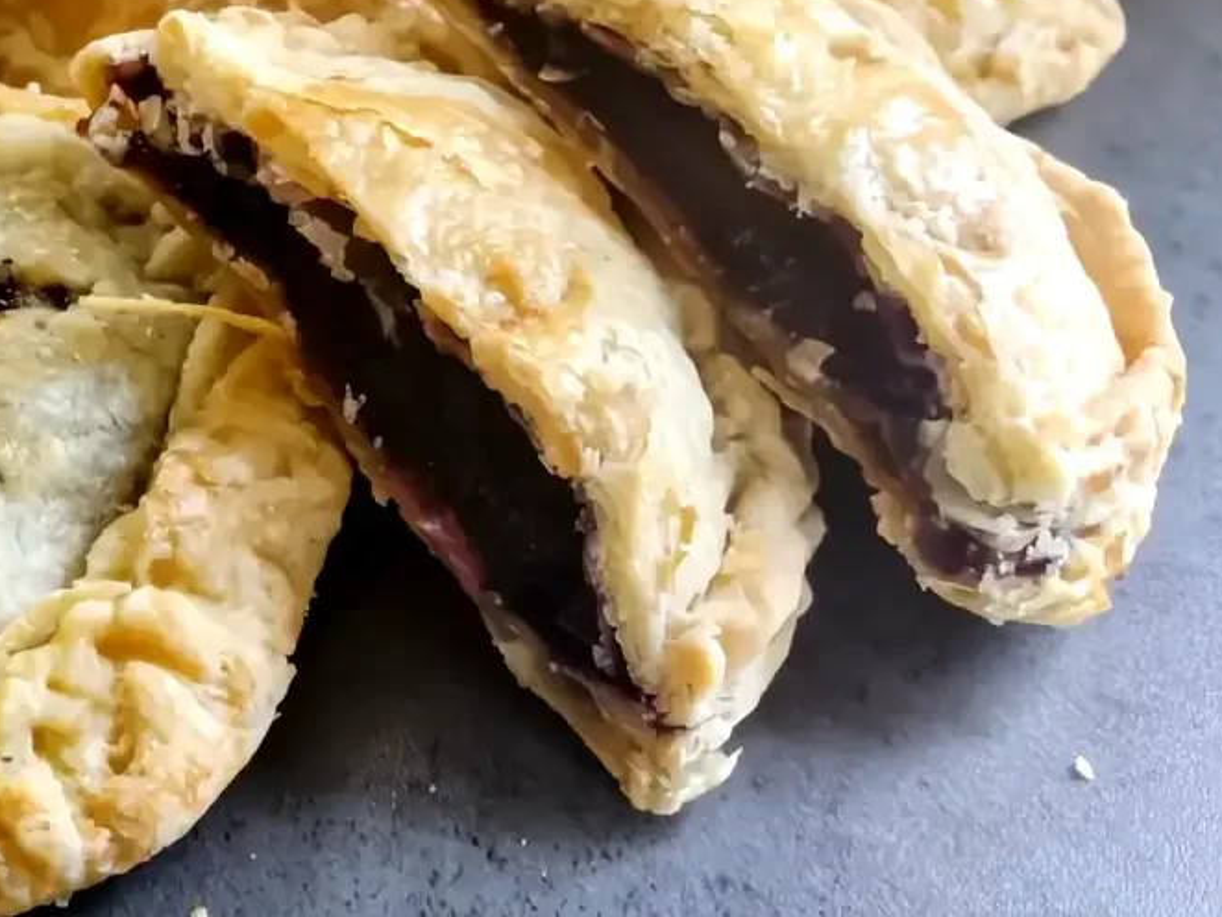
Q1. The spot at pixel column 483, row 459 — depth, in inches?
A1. 10.1 inches or so.

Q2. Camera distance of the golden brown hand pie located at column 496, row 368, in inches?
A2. Approximately 9.6 inches.

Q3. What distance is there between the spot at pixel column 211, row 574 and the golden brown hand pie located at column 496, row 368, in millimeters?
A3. I get 33 millimeters.

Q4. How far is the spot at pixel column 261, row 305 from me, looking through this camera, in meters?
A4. Estimated at 0.269 meters.

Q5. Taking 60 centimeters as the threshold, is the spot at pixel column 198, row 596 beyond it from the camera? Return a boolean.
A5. False

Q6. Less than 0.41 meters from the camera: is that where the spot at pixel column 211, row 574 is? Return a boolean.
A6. True

